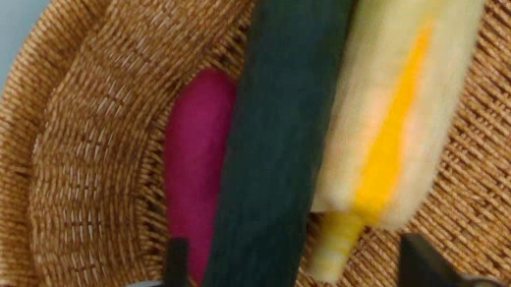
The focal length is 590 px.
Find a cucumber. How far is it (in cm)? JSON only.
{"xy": [298, 30], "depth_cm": 22.1}
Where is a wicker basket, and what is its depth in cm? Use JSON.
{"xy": [132, 26], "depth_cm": 27.5}
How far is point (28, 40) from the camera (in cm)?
25.4
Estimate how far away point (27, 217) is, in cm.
26.8
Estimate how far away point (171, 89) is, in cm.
30.2
